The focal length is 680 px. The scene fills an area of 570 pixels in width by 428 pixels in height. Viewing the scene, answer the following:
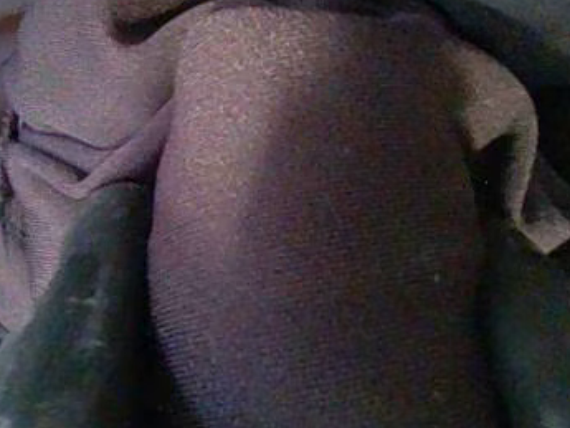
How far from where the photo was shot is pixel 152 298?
0.236 ft

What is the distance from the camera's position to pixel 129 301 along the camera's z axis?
6.8 cm

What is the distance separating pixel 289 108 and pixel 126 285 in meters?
0.025

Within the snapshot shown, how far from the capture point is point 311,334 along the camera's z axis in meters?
0.066

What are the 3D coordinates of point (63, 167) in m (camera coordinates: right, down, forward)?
(-0.036, -0.007, 0.106)

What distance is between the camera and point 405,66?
0.256 ft

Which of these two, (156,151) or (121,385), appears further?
(156,151)

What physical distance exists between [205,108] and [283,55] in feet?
0.035

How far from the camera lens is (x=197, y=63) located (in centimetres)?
7.9

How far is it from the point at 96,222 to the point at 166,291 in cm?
1.4

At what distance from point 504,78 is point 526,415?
1.72 inches

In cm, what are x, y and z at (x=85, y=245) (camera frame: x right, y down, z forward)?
(-2.2, 0.3, 7.4)

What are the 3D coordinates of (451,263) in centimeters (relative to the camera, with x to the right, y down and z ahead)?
(1.8, 0.5, 7.4)

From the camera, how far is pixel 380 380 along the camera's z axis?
0.219 feet

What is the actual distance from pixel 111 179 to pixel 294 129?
3.3 cm

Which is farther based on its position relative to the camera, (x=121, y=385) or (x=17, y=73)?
(x=17, y=73)

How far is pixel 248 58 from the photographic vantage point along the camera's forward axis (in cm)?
7.5

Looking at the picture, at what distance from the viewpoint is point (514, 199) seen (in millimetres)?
88

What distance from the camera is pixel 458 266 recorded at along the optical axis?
75 millimetres

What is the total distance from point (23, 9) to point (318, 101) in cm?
6.8

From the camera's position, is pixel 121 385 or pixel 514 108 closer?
pixel 121 385
